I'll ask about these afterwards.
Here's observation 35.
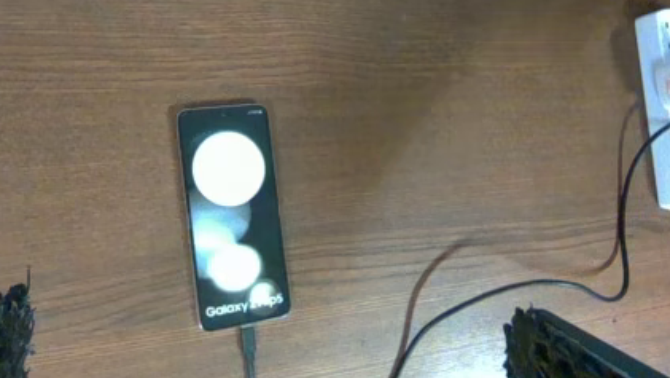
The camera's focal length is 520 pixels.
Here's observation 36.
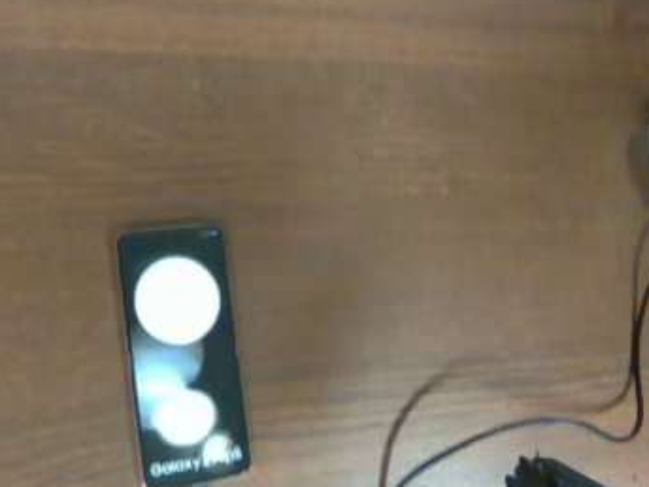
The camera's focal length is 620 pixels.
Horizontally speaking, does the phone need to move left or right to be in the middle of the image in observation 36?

right

